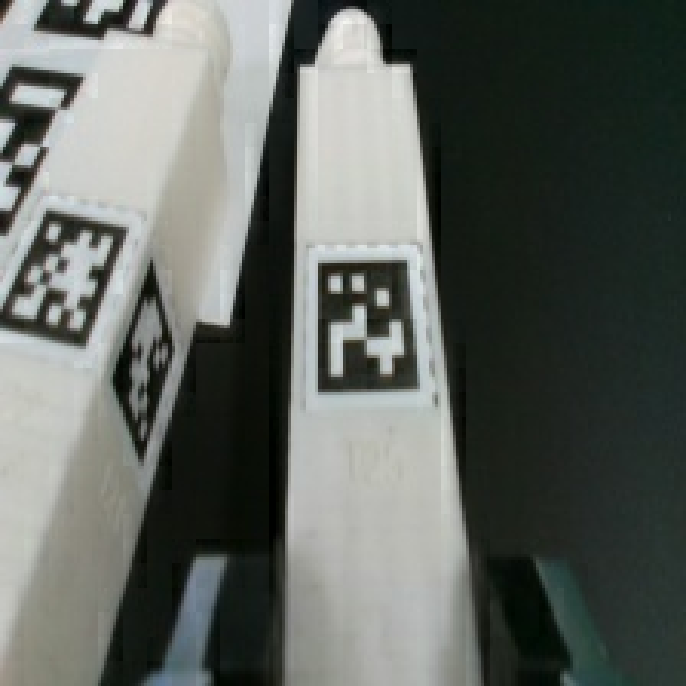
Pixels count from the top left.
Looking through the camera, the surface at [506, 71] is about 18.6 cm away.
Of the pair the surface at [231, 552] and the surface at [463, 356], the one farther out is the surface at [463, 356].
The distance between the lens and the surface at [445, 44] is 19.2 cm.
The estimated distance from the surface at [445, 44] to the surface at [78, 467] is 15.6 cm.
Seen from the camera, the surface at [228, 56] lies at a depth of 15.9 cm.
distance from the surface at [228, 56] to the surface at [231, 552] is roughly 9.4 cm
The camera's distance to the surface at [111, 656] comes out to 10.4 cm.
